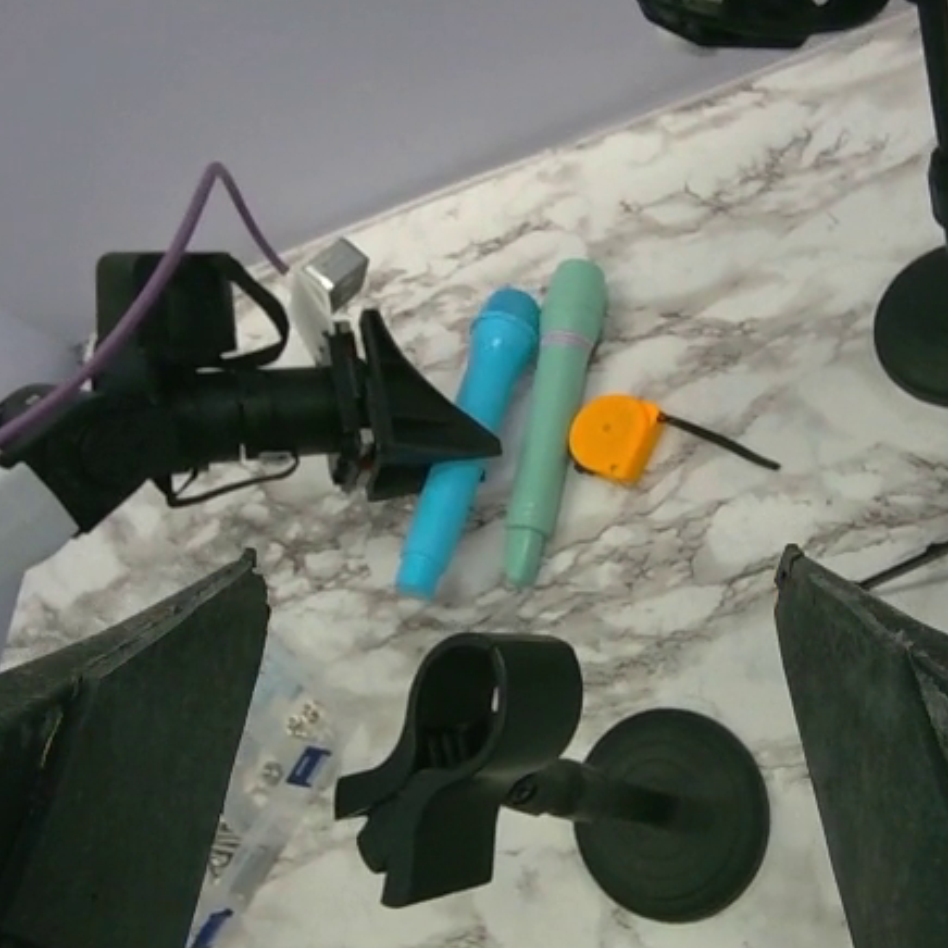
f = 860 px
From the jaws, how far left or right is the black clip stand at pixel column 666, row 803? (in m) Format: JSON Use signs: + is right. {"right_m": 0.066}
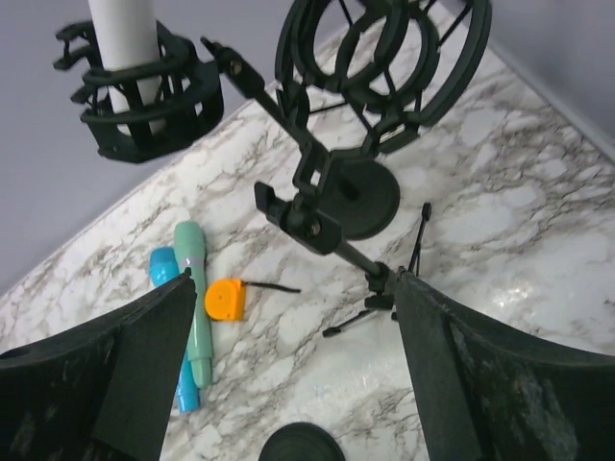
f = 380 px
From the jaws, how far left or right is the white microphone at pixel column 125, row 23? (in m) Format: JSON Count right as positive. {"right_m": -0.092}
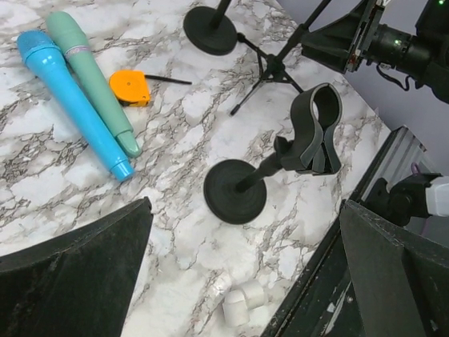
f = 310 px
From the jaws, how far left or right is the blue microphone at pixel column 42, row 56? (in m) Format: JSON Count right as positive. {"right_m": -0.281}
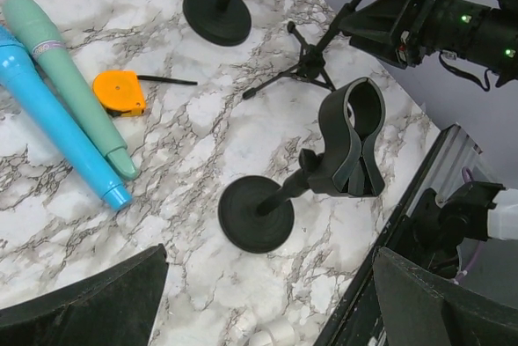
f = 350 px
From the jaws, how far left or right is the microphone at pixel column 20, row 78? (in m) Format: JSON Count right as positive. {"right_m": -0.273}
